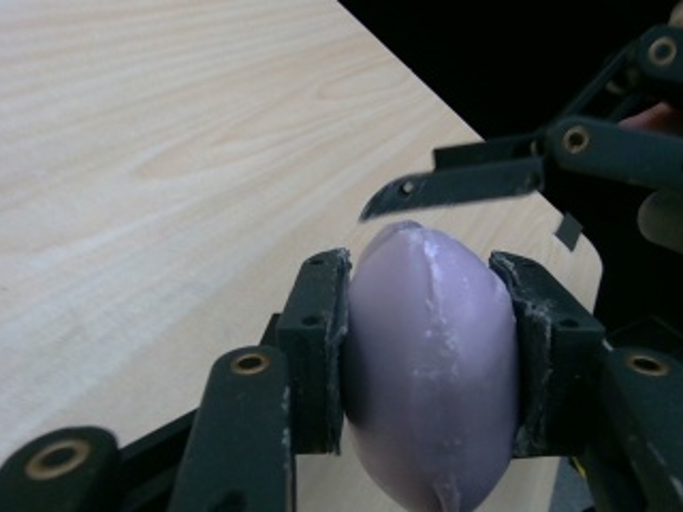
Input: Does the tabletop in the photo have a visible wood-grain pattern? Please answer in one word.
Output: Yes
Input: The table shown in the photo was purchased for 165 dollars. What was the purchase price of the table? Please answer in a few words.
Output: 165 dollars
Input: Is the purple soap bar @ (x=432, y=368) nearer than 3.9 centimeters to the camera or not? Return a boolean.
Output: False
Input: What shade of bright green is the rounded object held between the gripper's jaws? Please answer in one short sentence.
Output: The rounded object is not green; it is pale purple.
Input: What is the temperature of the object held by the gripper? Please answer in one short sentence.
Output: The temperature of the object cannot be determined from the photo.
